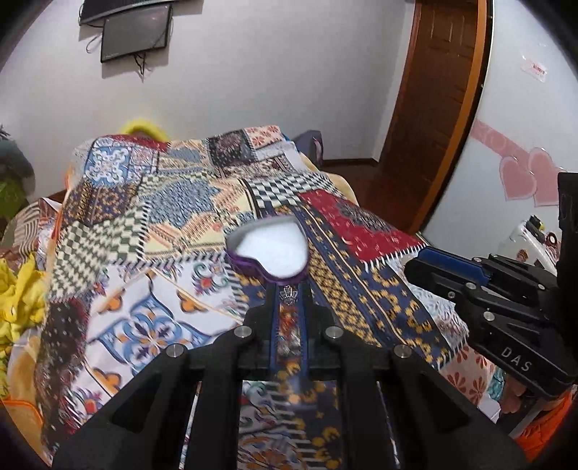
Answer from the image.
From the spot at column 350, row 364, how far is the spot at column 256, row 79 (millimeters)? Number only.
1513
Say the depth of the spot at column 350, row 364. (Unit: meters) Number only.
0.062
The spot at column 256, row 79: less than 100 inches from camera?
Yes
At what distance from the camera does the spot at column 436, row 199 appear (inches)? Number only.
40.4
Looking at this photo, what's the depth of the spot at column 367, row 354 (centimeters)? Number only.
6.6
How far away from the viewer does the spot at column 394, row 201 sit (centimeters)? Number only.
173.4
